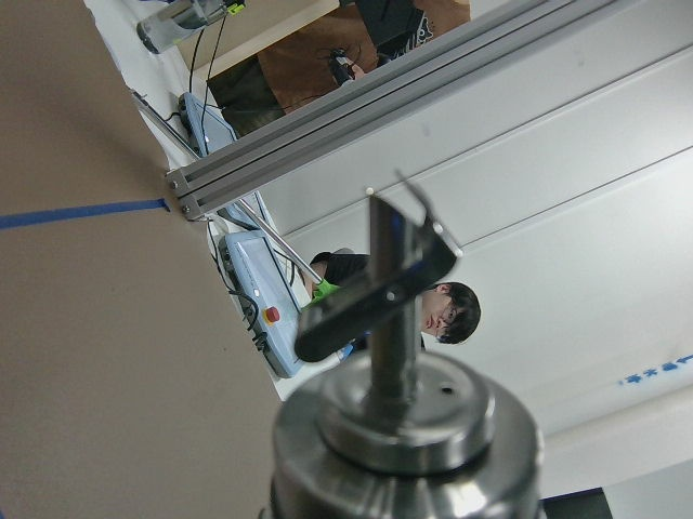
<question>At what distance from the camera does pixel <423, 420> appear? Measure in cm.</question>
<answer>17.6 centimetres</answer>
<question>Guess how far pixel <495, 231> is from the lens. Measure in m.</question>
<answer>2.480 metres</answer>
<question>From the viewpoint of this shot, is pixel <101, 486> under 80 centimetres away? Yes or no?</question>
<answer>Yes</answer>
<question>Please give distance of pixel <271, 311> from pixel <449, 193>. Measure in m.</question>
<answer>1.730 metres</answer>
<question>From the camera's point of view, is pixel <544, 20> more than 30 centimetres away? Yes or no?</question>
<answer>Yes</answer>
